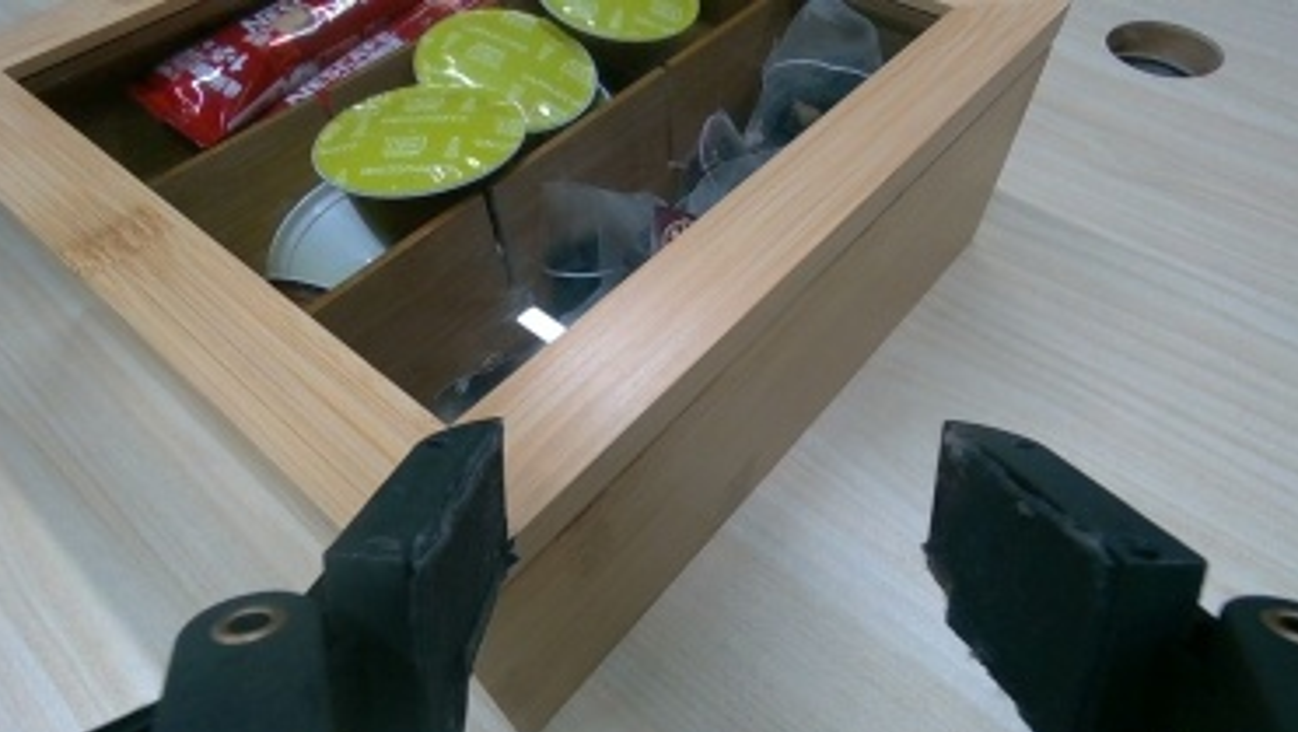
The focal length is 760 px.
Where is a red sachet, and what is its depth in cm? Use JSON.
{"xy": [218, 82], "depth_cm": 21.7}
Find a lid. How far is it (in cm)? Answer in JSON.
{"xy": [425, 138], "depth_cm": 18.8}
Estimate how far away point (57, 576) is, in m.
0.211
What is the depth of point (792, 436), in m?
0.224
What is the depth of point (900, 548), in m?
0.210
